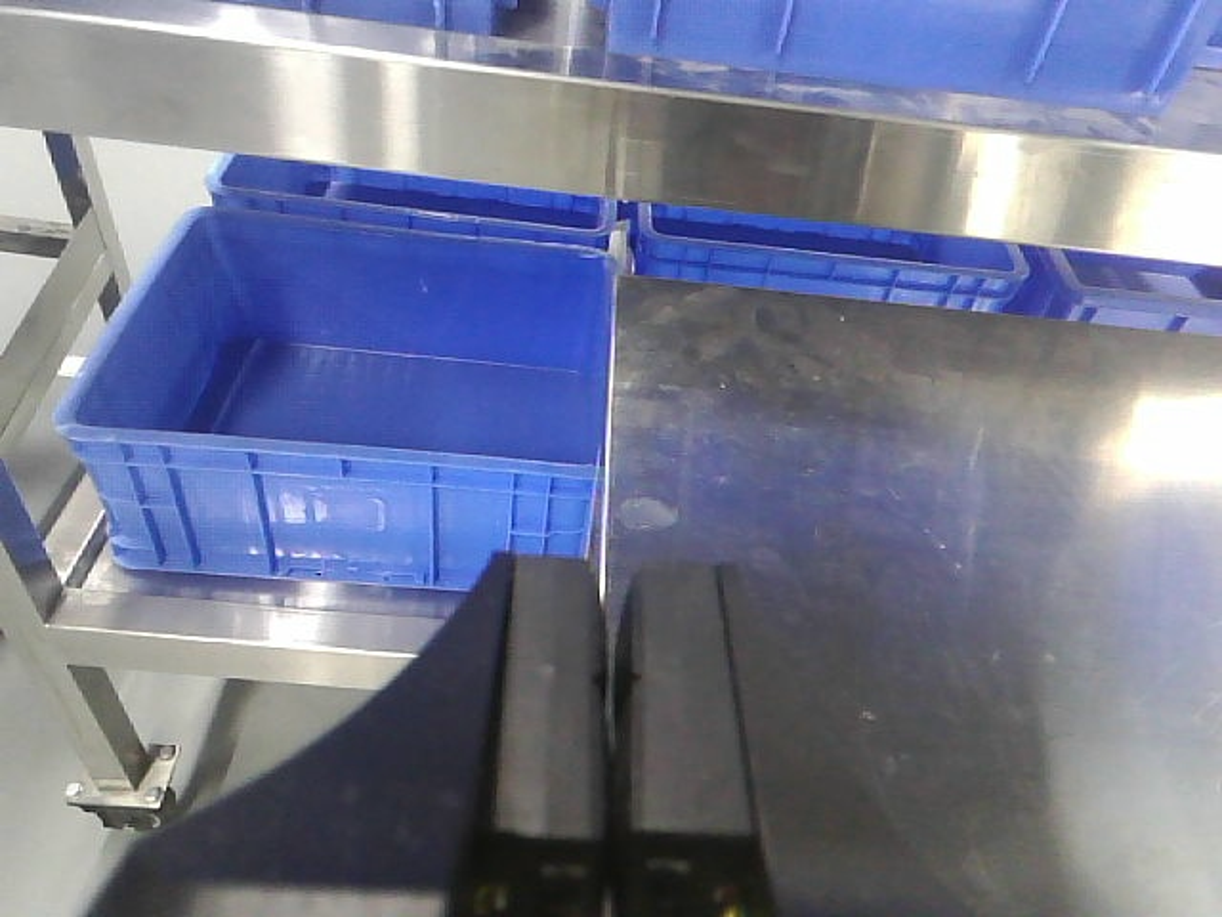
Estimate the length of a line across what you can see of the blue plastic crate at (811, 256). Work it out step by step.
Actual size ≈ 40.3 cm
Edges: (635, 237), (1022, 280)
Apparent size = √((1022 - 635)² + (280 - 237)²) = 389 px
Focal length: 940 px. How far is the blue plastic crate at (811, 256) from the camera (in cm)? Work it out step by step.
Depth = focal length × actual size / apparent size = 940 × 40.3 / 389 = 97.4 cm
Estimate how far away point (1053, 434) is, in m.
0.45
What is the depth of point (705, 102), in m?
0.45
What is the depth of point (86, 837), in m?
1.02
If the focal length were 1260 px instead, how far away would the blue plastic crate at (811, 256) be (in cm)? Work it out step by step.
Depth = focal length × actual size / apparent size = 1260 × 40.3 / 389 = 130.5 cm
